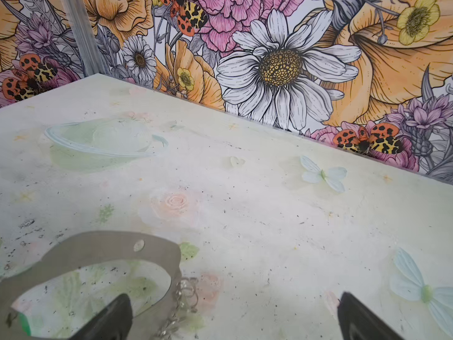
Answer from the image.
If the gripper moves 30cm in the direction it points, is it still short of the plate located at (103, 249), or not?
No
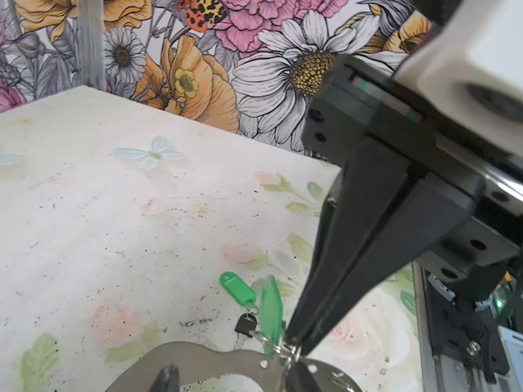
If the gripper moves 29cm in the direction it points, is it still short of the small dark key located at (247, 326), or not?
No
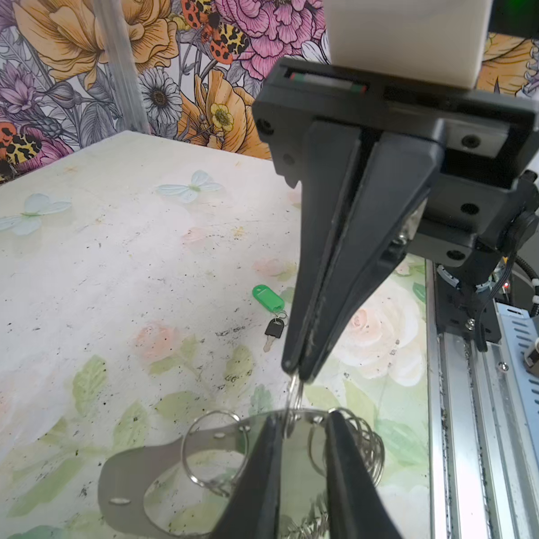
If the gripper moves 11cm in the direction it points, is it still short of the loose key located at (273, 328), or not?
Yes
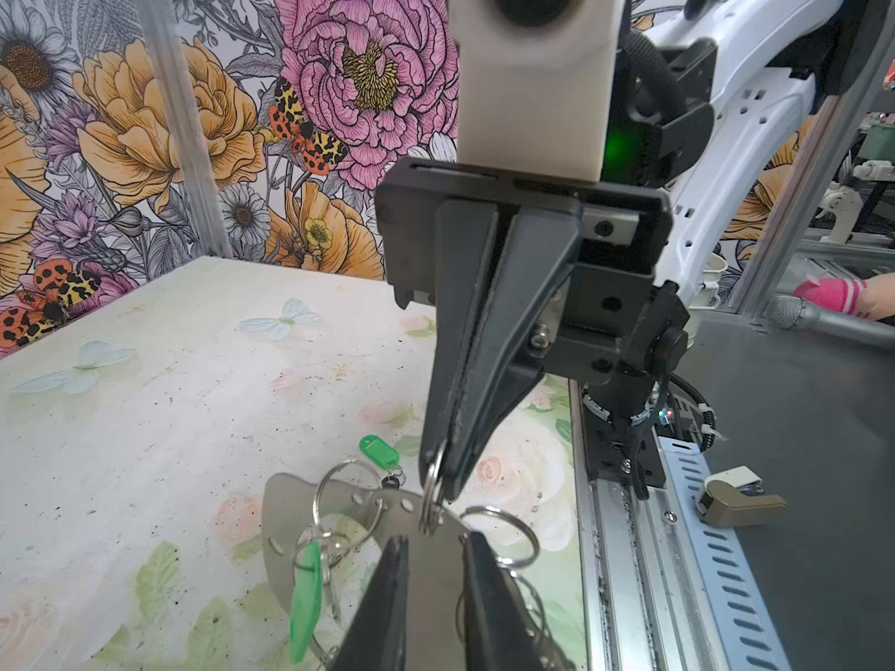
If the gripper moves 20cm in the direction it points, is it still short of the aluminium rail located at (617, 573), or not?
No
